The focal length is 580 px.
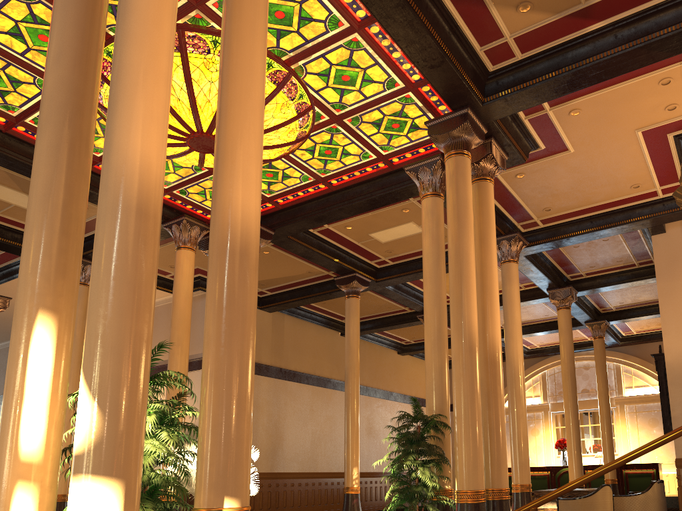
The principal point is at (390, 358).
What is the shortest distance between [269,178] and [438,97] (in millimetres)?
3418

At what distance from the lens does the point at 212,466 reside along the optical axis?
367 centimetres

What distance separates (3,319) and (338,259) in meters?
12.3

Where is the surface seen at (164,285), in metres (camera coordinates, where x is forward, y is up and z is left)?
(14.72, 1.85, 5.68)

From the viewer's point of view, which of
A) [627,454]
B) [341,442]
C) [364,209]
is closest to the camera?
[627,454]

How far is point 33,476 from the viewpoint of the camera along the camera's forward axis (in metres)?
3.45

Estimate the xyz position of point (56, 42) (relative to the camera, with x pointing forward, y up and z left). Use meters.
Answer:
(4.01, 2.19, 2.32)

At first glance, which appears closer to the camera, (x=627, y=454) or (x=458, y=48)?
(x=627, y=454)

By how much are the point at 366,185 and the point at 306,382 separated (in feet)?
29.0

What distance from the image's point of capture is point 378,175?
9.81 meters

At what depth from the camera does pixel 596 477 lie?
4468 mm

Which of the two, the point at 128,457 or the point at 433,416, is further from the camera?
the point at 433,416

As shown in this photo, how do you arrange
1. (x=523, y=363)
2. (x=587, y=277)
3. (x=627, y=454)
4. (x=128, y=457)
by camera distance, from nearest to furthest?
(x=128, y=457)
(x=627, y=454)
(x=523, y=363)
(x=587, y=277)

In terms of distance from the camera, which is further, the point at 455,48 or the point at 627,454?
the point at 455,48

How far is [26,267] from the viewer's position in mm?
3676

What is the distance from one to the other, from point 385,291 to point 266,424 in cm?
498

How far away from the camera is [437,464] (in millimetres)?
7779

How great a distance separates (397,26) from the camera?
6293 mm

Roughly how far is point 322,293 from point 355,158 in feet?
20.6

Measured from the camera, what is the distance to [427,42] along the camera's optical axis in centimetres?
654

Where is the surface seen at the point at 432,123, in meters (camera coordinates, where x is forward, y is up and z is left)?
(7.93, 3.22, -0.58)

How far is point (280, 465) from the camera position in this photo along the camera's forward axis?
16.5 m

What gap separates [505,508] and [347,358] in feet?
22.3
